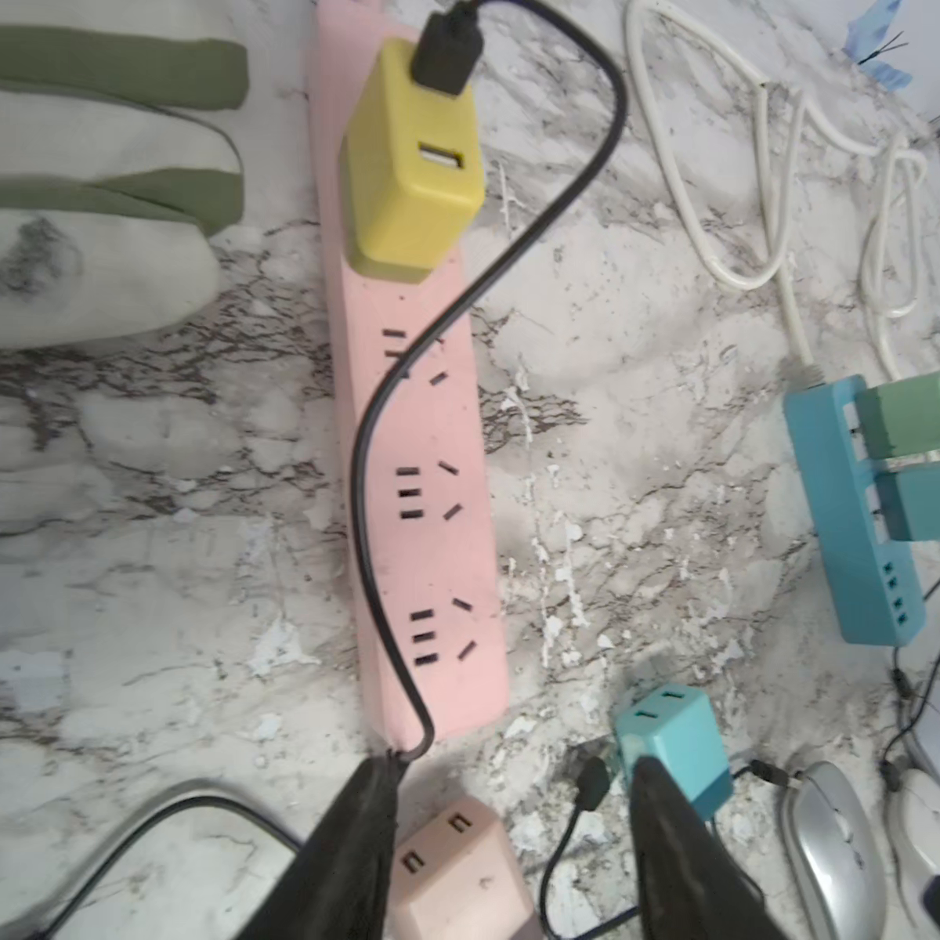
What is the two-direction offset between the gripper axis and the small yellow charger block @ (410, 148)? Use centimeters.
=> left: 2.3 cm; up: 9.7 cm
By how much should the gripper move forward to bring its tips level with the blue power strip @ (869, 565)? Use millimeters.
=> approximately 202 mm
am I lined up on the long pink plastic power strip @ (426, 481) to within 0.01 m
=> no
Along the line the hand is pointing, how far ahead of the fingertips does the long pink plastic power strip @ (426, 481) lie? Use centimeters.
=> approximately 8.7 cm
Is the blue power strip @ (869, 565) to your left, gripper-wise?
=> no
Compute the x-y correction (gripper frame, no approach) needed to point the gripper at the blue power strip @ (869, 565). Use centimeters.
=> right: 22.3 cm; down: 10.1 cm
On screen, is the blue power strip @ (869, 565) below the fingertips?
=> no
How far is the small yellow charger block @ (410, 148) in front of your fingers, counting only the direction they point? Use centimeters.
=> approximately 8.7 cm
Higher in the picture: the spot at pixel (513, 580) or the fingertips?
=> the spot at pixel (513, 580)
